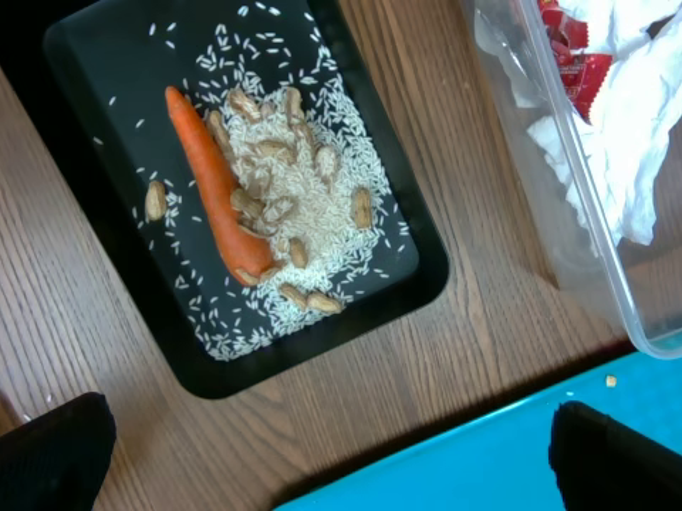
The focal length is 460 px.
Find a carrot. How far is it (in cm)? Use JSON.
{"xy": [245, 253], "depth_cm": 30.3}
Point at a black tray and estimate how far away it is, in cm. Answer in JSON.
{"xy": [22, 33], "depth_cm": 28.9}
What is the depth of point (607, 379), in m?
0.344
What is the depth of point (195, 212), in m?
0.315
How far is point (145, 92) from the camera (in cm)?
30.2
